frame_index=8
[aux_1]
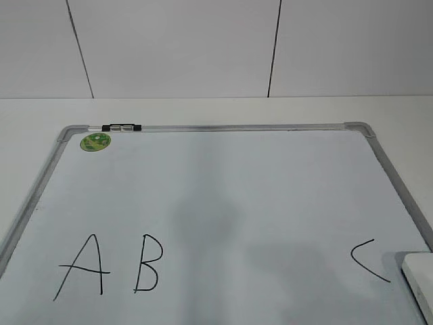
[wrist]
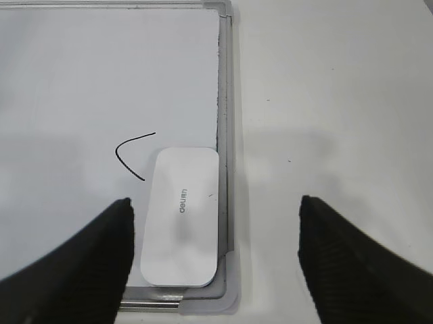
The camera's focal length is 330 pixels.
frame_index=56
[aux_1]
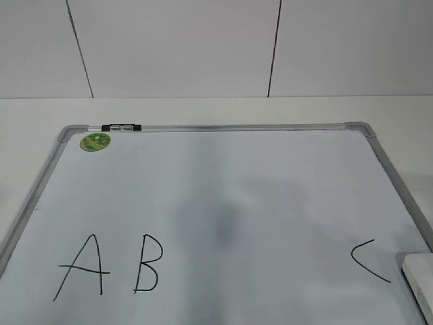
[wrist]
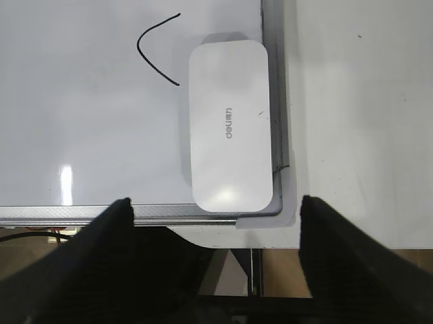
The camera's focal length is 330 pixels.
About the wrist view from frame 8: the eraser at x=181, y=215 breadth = 2.3 inches
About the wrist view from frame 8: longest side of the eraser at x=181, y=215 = 5.1 inches
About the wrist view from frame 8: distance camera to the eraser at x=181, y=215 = 10.9 inches
